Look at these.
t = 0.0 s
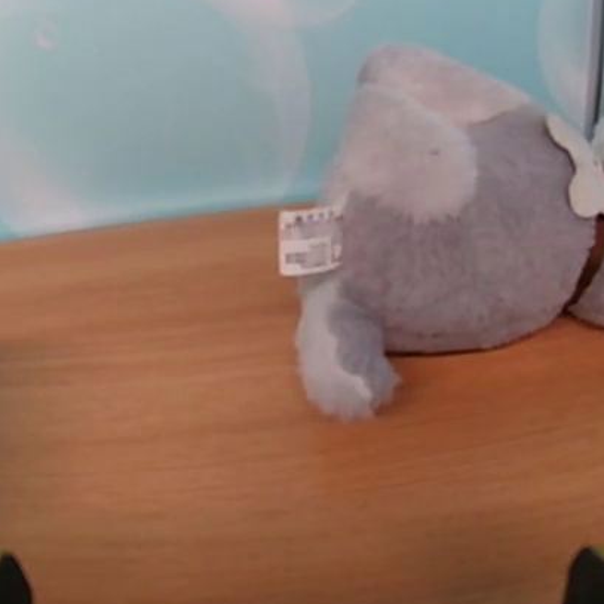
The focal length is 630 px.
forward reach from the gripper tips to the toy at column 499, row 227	0.17 meters
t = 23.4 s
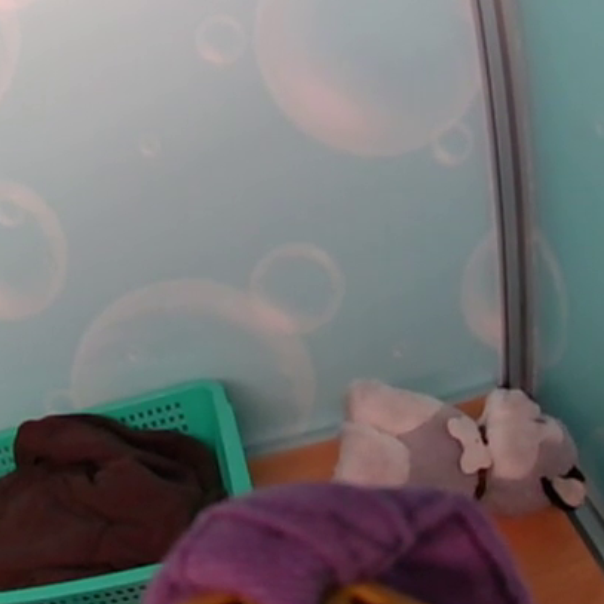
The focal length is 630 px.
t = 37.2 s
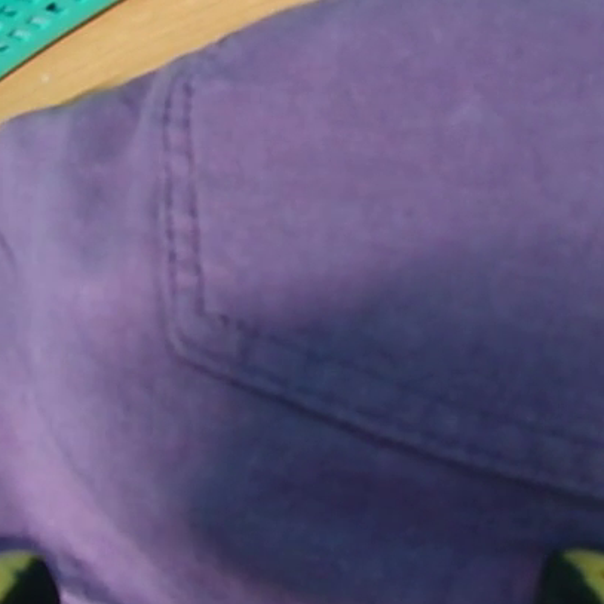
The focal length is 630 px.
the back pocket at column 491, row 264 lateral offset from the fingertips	right: 0.03 meters
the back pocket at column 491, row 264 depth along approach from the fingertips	0.04 meters
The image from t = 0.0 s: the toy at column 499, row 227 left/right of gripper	right
